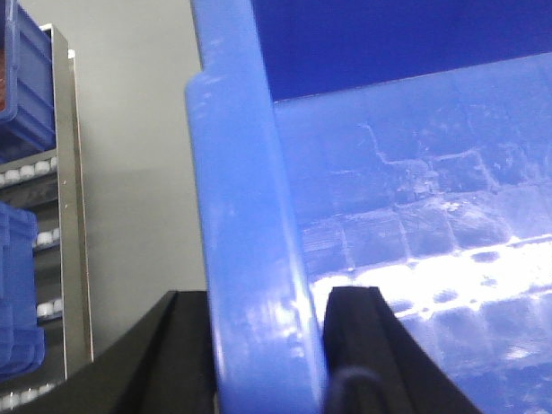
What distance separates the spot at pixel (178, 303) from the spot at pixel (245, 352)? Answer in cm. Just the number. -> 2.2
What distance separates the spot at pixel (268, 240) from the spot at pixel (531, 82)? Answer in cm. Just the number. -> 28.8
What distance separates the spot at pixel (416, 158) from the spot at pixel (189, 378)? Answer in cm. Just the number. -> 23.4
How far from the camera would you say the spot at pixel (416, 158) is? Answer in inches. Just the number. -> 11.1
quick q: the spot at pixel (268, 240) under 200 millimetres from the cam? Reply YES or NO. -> YES
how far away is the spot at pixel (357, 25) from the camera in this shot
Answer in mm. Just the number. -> 250
